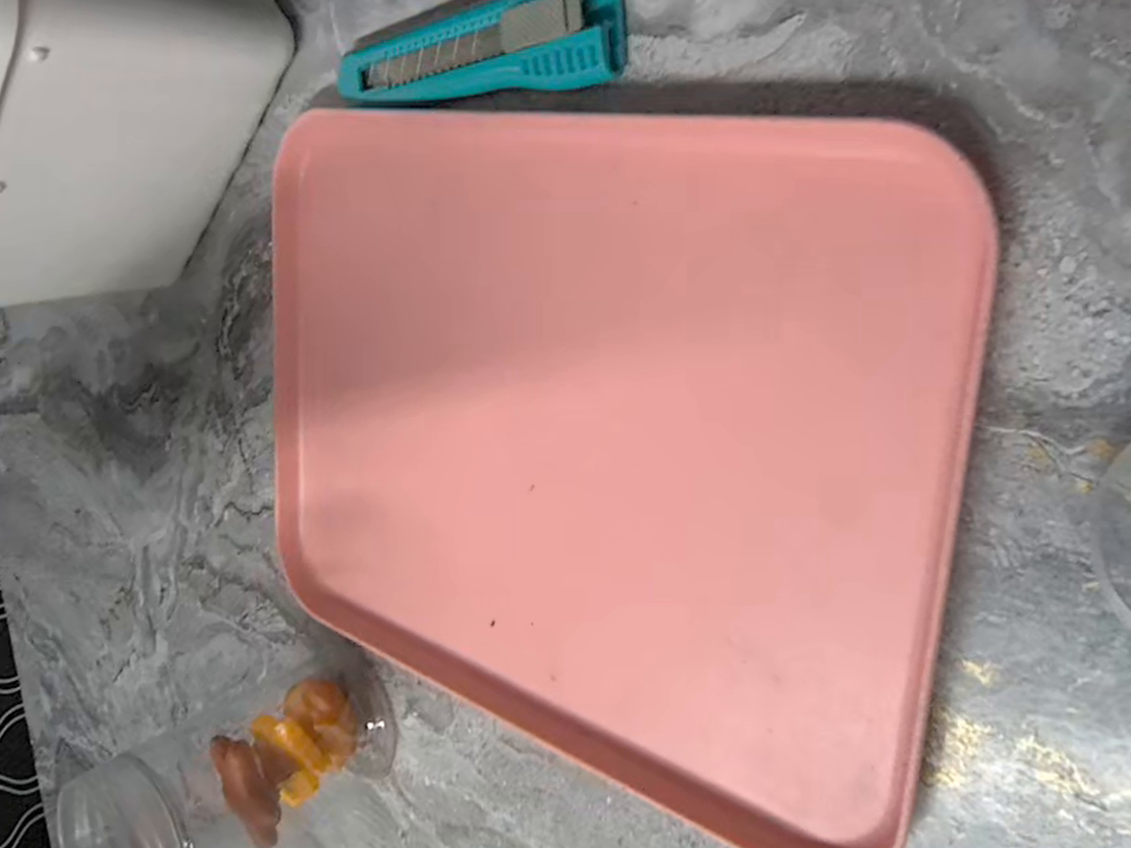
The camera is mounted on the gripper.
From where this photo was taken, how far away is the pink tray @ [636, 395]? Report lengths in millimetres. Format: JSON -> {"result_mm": 321}
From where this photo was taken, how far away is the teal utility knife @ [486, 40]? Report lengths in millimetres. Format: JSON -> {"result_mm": 330}
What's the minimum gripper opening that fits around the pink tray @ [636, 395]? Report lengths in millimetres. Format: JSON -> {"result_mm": 223}
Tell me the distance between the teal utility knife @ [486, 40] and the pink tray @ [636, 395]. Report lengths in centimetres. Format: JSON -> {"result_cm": 13.1}
